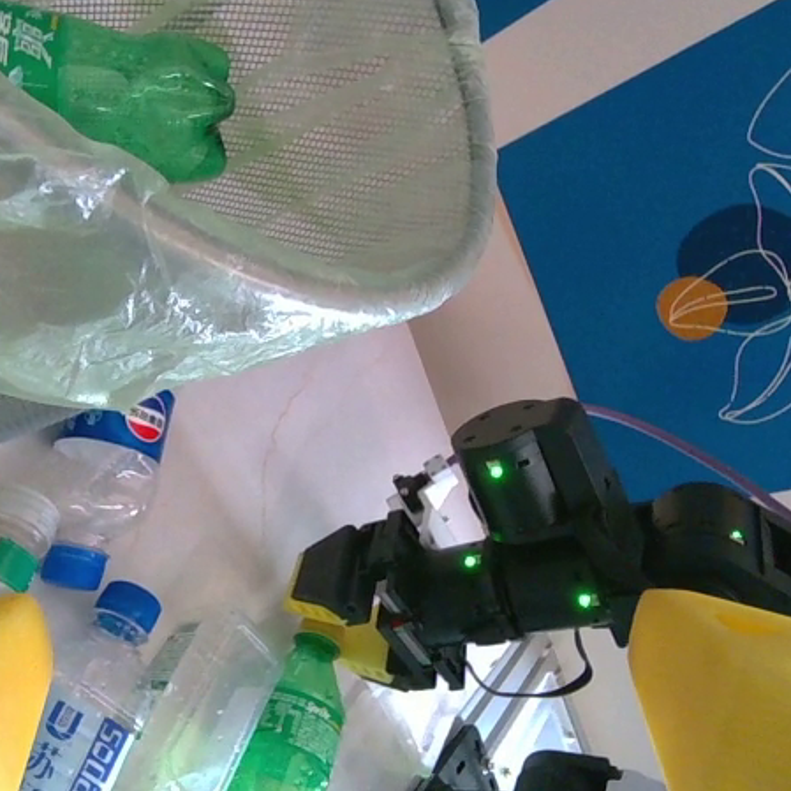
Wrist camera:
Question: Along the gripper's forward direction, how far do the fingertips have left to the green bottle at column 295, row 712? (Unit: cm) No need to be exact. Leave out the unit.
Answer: 20

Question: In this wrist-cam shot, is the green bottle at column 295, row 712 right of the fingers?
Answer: no

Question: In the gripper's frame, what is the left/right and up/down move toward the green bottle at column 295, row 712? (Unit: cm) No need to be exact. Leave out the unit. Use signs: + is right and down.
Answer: -2, 28

